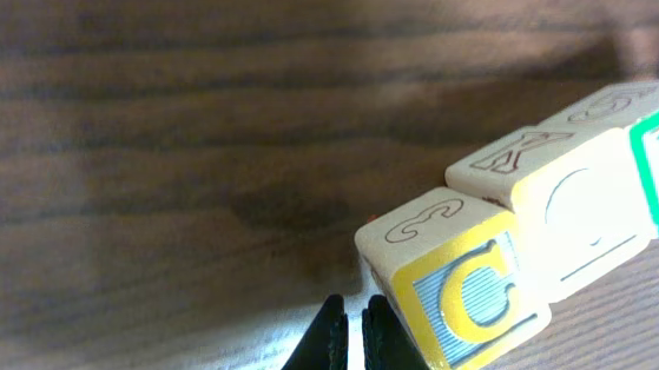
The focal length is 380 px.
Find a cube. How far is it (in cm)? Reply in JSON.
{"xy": [439, 252], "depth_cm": 7.6}
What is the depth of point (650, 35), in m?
0.12
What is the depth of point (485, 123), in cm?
10.6
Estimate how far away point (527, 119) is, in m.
0.11
